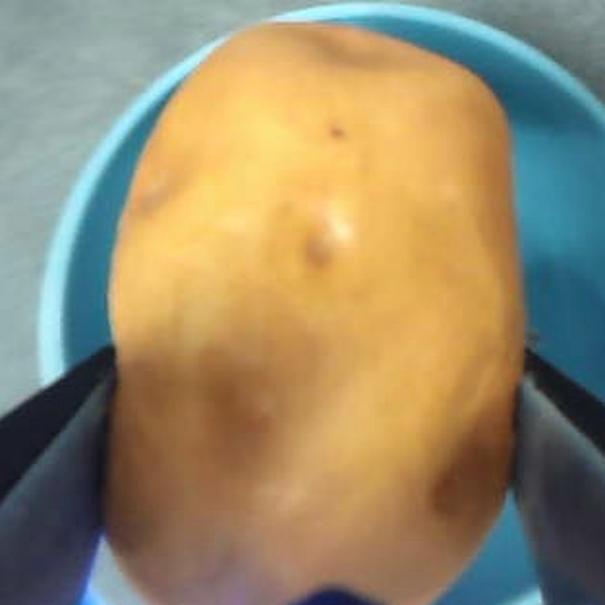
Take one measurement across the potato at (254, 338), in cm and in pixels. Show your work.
Physical size ~ 5.2 cm
Edges: (110, 337), (522, 341)
Apparent size = sqrt((522 - 110)**2 + (341 - 337)**2) = 412 px
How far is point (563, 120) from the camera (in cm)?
17.2
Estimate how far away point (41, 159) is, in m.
0.23
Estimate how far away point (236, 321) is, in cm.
9.8
